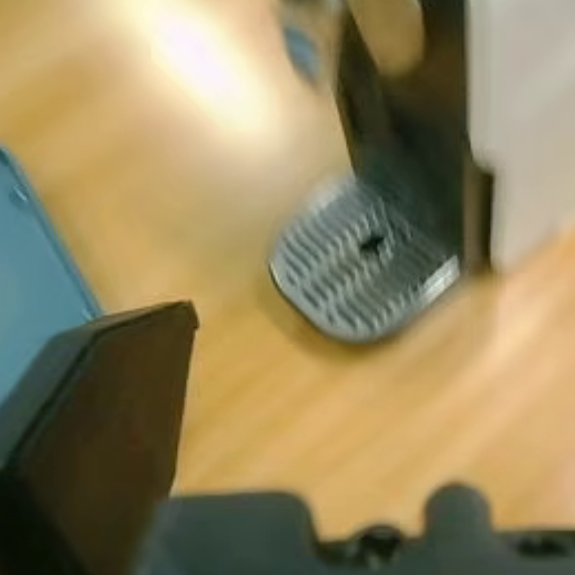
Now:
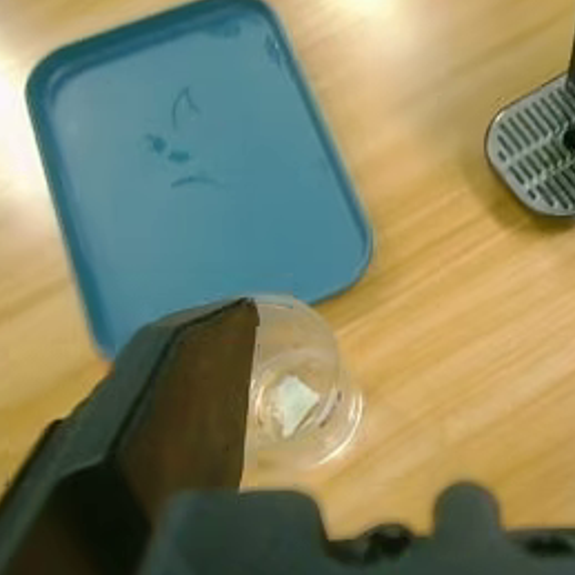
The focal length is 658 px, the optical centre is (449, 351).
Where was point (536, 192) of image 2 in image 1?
[335, 315]
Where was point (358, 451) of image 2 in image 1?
out of view
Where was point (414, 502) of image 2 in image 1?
out of view
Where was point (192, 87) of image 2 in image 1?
out of view
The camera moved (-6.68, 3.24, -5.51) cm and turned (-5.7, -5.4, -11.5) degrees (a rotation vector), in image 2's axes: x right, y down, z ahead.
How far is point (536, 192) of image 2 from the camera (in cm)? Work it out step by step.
Match in image 1: (335, 315)
Lens distortion: small
Without the rotation = (335, 315) rotated by (5.7, 5.4, 11.5) degrees = (413, 234)
Disparity in x = 413 − 536 = -123 px
Pixels from centre = 413 − 449 = -36 px
Depth = (focal length × move right − pixels from centre × move ahead) / disparity = (658 × (-6.68) − (-36) × (-5.51)) / (-123) = (-4395.44 − 198.36) / (-123) = -4593.8 / (-123) = 37.3 cm
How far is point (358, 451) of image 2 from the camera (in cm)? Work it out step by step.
Match in image 1: out of view, so can't triangulate
Estimated depth ≈ 36.1 cm
